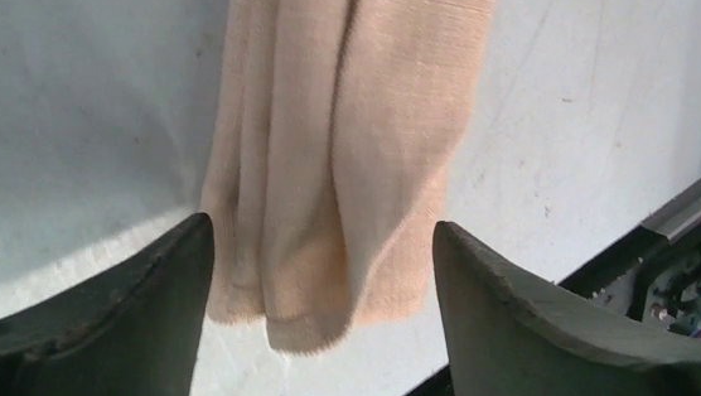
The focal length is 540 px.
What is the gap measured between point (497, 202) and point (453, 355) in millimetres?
131

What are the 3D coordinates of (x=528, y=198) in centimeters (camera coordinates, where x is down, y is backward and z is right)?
(0.0, -26.3, 8.5)

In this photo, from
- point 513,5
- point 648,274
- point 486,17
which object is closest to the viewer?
point 486,17

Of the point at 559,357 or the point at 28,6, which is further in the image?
the point at 28,6

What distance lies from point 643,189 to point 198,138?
28.3cm

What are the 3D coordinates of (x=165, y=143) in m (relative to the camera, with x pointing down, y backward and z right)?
(-0.015, -0.147, -0.051)

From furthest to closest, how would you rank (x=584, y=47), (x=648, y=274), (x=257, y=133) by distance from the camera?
(x=648, y=274), (x=584, y=47), (x=257, y=133)

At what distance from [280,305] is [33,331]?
8.4 cm

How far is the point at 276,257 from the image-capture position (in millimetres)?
149

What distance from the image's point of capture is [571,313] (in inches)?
3.40

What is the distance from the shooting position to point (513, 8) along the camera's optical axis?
206 millimetres

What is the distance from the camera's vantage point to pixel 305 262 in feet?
0.503

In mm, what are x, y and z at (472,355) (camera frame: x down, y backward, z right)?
(32, -113, 25)

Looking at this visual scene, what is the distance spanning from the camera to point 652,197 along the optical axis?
1.121ft

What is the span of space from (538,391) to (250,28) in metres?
0.106

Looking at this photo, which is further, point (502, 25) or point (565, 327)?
point (502, 25)

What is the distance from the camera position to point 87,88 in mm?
130

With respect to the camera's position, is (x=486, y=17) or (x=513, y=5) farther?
(x=513, y=5)

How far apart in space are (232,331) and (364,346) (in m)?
0.067

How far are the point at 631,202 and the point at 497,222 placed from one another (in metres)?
0.122

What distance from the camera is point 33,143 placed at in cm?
12.8

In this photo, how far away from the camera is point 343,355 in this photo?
9.00 inches

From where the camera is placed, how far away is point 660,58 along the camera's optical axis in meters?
0.283
